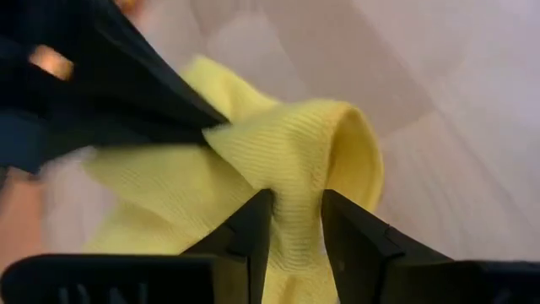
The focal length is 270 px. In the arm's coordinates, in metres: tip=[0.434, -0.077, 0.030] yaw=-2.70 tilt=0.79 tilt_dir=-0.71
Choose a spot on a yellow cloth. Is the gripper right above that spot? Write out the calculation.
Yellow cloth: pixel (295, 149)
Going straight down, the gripper lands at: (297, 201)
Gap right in the image: about 0.003 m
Gap up in the image: about 0.018 m
Image right, in the arm's axes = (cos(yaw), sin(yaw)) = (cos(-2.70), sin(-2.70)) = (-0.904, -0.427)
Image up, in the arm's axes = (-sin(yaw), cos(yaw)) = (0.427, -0.904)
Move = gap right * image right + gap up * image up = 0.003 * (-0.904, -0.427) + 0.018 * (0.427, -0.904) = (0.005, -0.018) m
New position = tip + move = (0.434, -0.077) + (0.005, -0.018) = (0.439, -0.095) m
Distance to move = sqrt(0.005^2 + (-0.018)^2) = 0.019 m
Lined up (within 0.02 m)? 0.019 < 0.02, so yes
